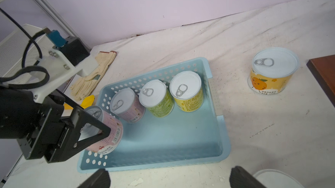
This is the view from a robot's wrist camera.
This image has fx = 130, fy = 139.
<question>need to line the fingers up with the pale round lid at (281, 187), which way, left or right? Answer in JSON.</question>
<answer>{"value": "right"}</answer>
<question>Compared with the jaws, is the yellow can at (186, 91) on the left or the right? Answer in JSON.</question>
<answer>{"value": "right"}</answer>
<question>Tell me how to nudge the arm so it's aiming right at the orange can at (273, 72). [millimetres] Answer in JSON. Count right and down as positive.</question>
<answer>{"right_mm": 202, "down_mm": -22}</answer>
<question>Am I, at my fingertips, closer than 110 mm to the basket at (176, 140)? Answer in JSON.</question>
<answer>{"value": false}</answer>
